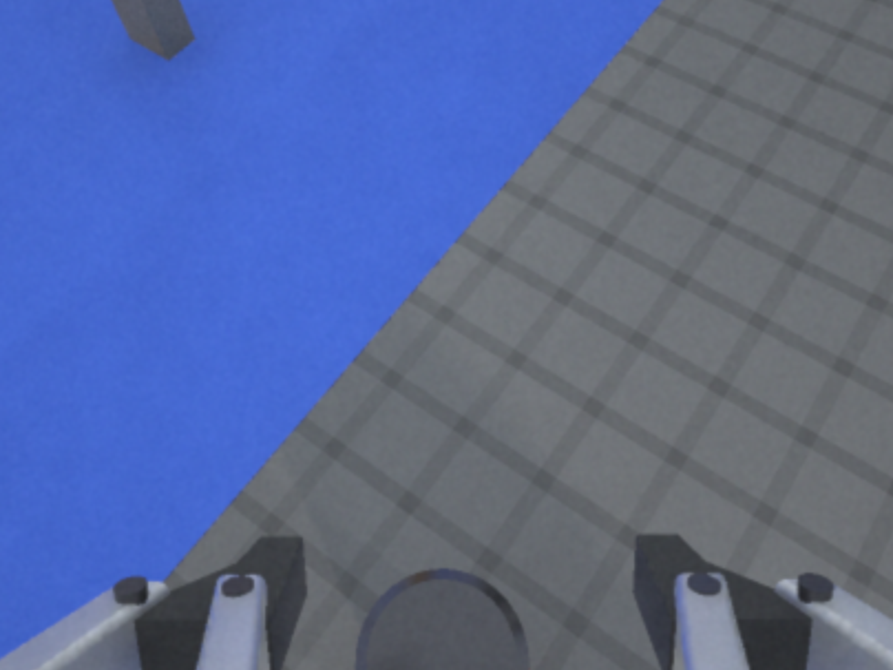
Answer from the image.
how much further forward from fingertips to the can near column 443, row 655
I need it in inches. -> 3.2
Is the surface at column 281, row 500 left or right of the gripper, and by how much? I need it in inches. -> 3.7 left
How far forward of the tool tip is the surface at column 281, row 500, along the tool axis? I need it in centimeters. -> 23.8
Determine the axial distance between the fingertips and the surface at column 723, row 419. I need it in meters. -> 0.267
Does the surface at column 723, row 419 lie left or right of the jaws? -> right
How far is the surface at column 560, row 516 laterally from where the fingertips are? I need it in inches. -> 1.9 right
